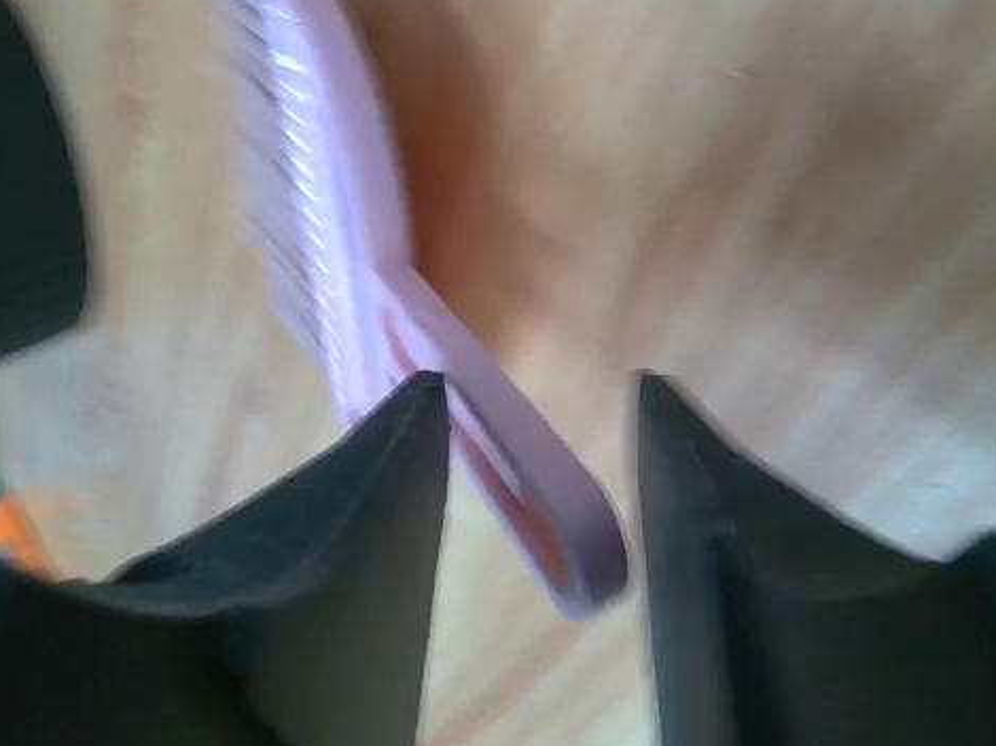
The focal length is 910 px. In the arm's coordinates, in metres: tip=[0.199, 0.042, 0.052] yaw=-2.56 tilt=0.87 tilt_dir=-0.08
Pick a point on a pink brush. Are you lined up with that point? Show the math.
Pink brush: at (361, 308)
Going straight down, the gripper lands at: (505, 386)
Error right in the image ≈ -0.061 m
Error up in the image ≈ -0.009 m, ignoring height (the point only appears above the landing spot because of the viewpoint)
Image right, in the arm's axes = (cos(yaw), sin(yaw)) = (cos(-2.56), sin(-2.56)) = (-0.836, -0.549)
Image up, in the arm's axes = (-sin(yaw), cos(yaw)) = (0.549, -0.836)
Move = error right · image right + error up · image up = -0.061 · (-0.836, -0.549) + (-0.009) · (0.549, -0.836) = (0.046, 0.041) m
Goal = tip + move = (0.199, 0.042) + (0.046, 0.041) = (0.245, 0.083) m
Distance to move = √(0.046² + 0.041²) = 0.062 m
Lined up (within 0.02 m)? 0.062 ≥ 0.02, so no
